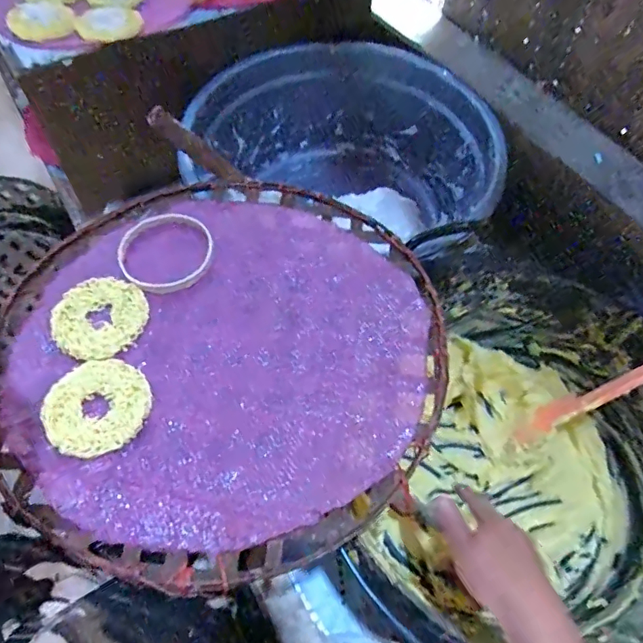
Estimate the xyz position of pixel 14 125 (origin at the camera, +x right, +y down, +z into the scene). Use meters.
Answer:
(-0.797, -0.509, 1.305)

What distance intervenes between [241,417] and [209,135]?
0.539 m

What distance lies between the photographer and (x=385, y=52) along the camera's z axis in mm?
750

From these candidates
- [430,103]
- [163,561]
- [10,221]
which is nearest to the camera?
[163,561]

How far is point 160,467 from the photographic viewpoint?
380mm

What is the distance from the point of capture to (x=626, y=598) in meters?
0.487

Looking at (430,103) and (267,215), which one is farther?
(430,103)

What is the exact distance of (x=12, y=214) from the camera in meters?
1.428

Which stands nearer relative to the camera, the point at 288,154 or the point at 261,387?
the point at 261,387

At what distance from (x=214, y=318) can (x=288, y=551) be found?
208 mm

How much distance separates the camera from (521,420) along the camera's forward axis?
0.602 meters

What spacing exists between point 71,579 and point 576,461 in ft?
1.784

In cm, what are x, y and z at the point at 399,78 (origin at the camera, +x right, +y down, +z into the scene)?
(12.0, -37.2, 76.9)

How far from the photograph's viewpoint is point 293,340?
0.445 meters

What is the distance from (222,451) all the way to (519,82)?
80.4 centimetres

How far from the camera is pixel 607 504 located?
0.579m

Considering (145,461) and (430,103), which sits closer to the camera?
(145,461)

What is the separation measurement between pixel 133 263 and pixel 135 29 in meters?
0.360

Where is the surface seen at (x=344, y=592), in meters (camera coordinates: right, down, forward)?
(0.024, 0.285, 0.527)

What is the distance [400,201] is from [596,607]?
0.542 metres

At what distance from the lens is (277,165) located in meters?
0.852

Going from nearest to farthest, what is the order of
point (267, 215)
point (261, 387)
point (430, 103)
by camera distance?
point (261, 387) → point (267, 215) → point (430, 103)

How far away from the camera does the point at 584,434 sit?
610 millimetres
